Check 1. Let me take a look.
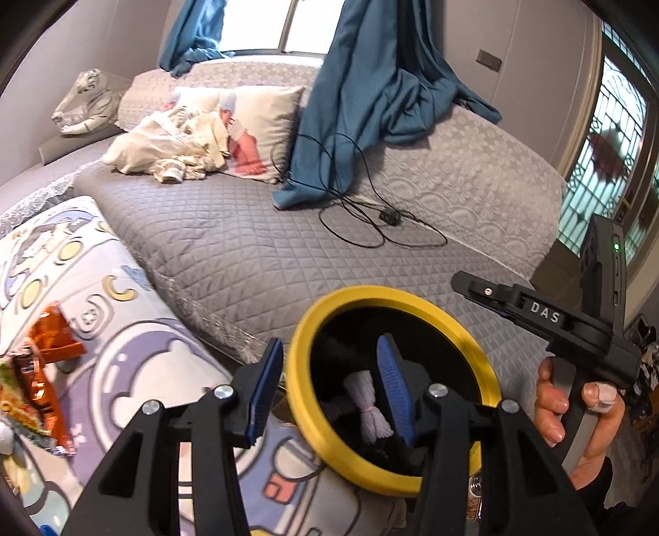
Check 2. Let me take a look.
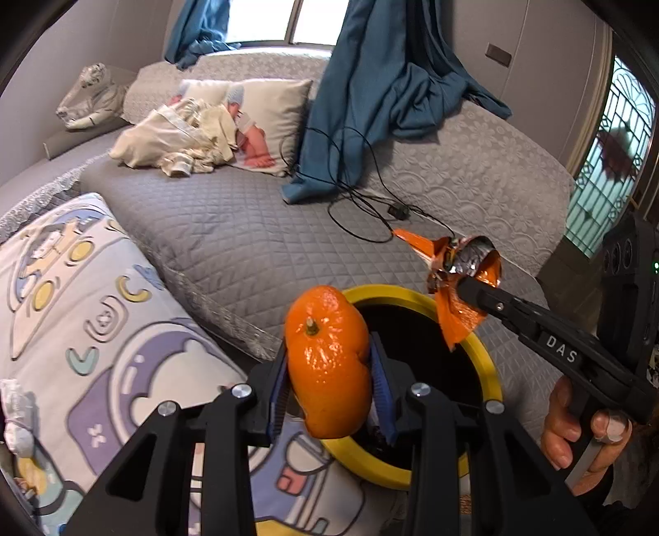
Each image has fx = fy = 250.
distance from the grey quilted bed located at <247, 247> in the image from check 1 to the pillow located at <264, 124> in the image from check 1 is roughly 21 inches
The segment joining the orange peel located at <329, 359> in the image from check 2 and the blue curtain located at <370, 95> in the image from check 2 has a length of 35 inches.
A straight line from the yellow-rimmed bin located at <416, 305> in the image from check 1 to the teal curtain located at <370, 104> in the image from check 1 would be 28 inches long.
